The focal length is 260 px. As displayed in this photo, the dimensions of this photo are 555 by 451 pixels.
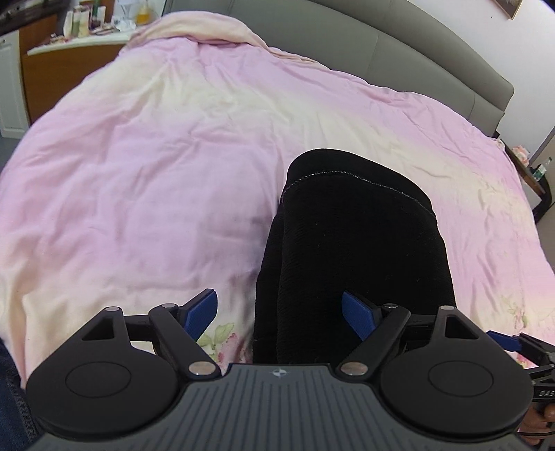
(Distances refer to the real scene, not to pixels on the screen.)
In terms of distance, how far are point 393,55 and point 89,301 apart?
1.24m

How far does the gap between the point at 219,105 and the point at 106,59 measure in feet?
2.88

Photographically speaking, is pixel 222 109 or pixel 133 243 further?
pixel 222 109

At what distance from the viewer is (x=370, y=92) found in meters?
0.71

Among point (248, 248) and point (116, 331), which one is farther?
point (248, 248)

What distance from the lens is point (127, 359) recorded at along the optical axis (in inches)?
2.23

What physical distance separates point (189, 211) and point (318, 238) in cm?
16.9

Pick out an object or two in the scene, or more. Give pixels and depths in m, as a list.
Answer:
- bed [139,166]: 0.290 m
- folded black pants [354,249]: 0.169 m

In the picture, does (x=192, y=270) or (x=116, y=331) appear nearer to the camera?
(x=116, y=331)

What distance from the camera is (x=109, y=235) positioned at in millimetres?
227

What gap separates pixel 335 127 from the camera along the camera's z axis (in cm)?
49.8

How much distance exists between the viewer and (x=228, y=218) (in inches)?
11.53

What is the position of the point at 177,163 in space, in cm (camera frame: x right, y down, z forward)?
(-13.4, -8.8, 31.5)

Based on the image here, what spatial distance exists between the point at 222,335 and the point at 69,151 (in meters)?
0.30

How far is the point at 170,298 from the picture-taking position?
216 mm

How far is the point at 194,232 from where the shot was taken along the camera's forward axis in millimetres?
267

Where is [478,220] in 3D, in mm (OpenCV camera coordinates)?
(522, -26, 524)

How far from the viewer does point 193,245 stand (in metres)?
0.26
